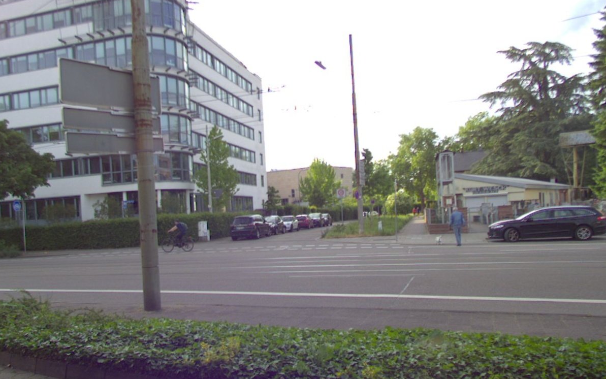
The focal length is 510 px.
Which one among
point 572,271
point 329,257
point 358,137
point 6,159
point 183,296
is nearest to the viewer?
point 183,296

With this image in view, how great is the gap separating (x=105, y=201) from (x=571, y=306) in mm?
34923

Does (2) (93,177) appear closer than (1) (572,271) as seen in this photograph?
No

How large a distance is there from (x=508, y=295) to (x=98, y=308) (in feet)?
26.7

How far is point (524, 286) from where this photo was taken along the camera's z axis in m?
10.9

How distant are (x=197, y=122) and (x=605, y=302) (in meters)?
46.6

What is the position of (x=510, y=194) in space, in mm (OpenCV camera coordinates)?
(16519, 441, 42684)

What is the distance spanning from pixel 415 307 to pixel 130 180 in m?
38.5

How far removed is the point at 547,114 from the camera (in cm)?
8093

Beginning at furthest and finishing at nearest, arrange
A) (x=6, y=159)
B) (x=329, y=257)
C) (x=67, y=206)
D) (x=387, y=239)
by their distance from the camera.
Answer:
1. (x=67, y=206)
2. (x=6, y=159)
3. (x=387, y=239)
4. (x=329, y=257)

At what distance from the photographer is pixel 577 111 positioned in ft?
269

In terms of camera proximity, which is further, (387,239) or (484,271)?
(387,239)

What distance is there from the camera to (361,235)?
100 ft

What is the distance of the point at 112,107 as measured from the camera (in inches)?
352

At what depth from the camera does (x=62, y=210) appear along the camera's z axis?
127ft

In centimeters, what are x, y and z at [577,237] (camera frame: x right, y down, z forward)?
(1196, 208, 2351)

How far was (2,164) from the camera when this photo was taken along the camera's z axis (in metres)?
35.5

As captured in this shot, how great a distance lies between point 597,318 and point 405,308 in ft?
9.51

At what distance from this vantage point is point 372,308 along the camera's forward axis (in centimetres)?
931

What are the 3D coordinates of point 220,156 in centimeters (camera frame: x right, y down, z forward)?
(-688, -262, 4162)

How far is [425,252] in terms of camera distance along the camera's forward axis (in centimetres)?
2004

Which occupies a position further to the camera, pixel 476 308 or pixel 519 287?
pixel 519 287

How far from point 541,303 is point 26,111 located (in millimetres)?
44577
